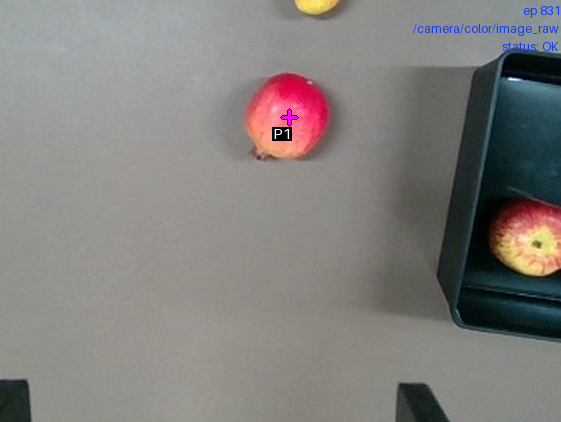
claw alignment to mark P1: 4.3 centimeters to the right, 8.3 centimeters up
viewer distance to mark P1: 55.5 centimeters
